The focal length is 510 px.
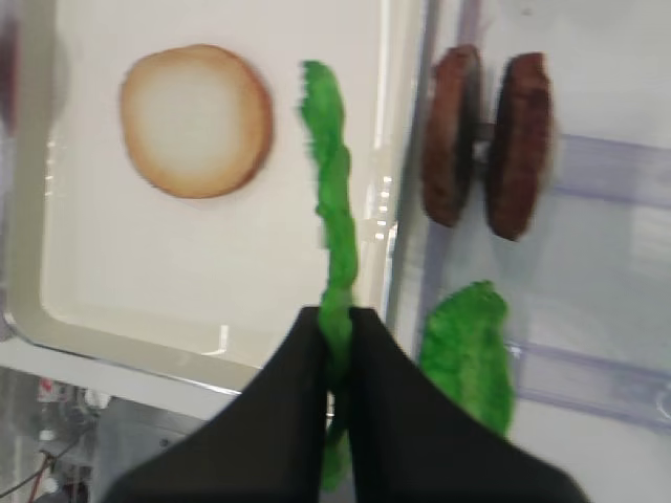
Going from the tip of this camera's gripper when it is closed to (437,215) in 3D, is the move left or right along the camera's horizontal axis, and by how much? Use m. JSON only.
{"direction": "right", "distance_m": 0.049}

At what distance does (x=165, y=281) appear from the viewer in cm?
34.5

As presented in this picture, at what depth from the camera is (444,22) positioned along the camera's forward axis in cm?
30.0

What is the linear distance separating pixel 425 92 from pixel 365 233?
0.301 ft

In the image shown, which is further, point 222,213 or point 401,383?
point 222,213

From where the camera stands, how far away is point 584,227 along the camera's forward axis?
300 mm

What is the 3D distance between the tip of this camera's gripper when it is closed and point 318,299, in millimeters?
214

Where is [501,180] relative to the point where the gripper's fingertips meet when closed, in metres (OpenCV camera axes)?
(0.074, -0.050, 0.108)

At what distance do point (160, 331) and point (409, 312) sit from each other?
169 millimetres

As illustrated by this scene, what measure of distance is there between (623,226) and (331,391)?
0.823 feet

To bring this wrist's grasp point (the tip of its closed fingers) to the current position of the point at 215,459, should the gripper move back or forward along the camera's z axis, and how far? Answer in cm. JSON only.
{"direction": "back", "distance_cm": 6.2}

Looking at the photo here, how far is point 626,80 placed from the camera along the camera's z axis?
28.8 centimetres

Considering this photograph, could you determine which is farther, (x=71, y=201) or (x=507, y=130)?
(x=71, y=201)

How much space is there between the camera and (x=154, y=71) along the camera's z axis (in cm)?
31.4

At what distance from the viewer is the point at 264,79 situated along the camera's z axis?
31.9 centimetres

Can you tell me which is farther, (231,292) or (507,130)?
(231,292)

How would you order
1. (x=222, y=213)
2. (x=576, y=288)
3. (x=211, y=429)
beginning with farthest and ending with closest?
1. (x=222, y=213)
2. (x=576, y=288)
3. (x=211, y=429)

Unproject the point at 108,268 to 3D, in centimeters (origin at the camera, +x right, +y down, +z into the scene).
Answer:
(-15.7, 2.3, 35.1)

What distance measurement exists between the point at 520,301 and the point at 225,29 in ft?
0.806

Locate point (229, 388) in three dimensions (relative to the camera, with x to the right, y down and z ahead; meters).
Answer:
(-0.072, 0.101, 0.340)

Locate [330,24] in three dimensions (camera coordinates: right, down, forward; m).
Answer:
(-0.005, -0.127, 0.309)

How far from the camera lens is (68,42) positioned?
1.101 ft

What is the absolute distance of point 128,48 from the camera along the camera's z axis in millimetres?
330

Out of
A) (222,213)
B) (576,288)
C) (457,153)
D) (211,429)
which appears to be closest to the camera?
(211,429)

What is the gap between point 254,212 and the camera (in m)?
0.330

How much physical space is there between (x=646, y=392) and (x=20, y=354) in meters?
0.409

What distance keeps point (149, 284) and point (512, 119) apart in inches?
9.94
